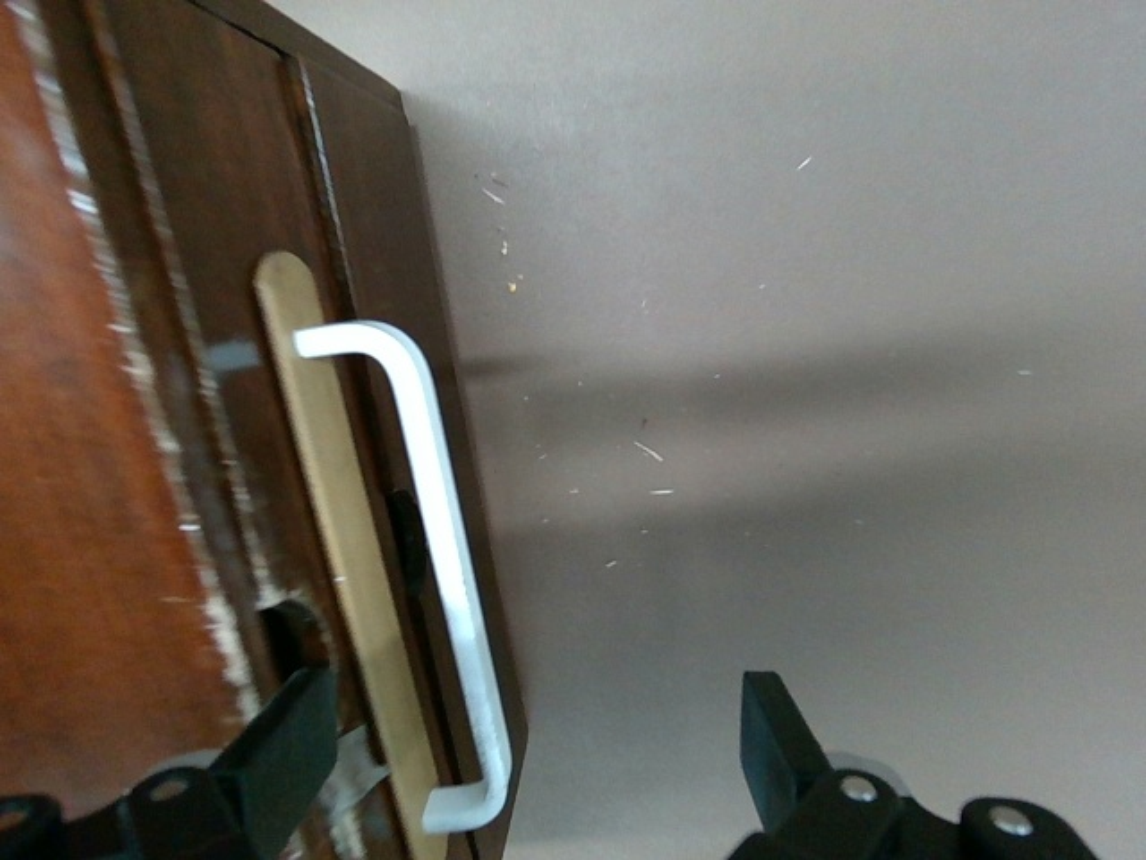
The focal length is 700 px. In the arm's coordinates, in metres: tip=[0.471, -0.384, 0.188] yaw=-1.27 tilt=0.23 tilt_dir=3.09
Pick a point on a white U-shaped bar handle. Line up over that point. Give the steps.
White U-shaped bar handle: pixel (439, 574)
Spot straight below the gripper: (588, 443)
Offset right in the image ≈ -0.033 m
Offset up in the image ≈ 0.011 m (measured in the arm's xy plane; from this camera angle, the point appears below the landing spot)
Image right, in the arm's axes = (cos(yaw), sin(yaw)) = (cos(-1.27), sin(-1.27)) = (0.296, -0.955)
Image up, in the arm's axes = (-sin(yaw), cos(yaw)) = (0.955, 0.296)
Move = offset right × image right + offset up × image up = -0.033 × (0.296, -0.955) + 0.011 × (0.955, 0.296) = (0.001, 0.035) m
Target = tip + move = (0.471, -0.384) + (0.001, 0.035) = (0.472, -0.349) m
Length of the move = √(0.001² + 0.035²) = 0.035 m
Already lined up (within 0.02 m)? 0.035 ≥ 0.02, so no
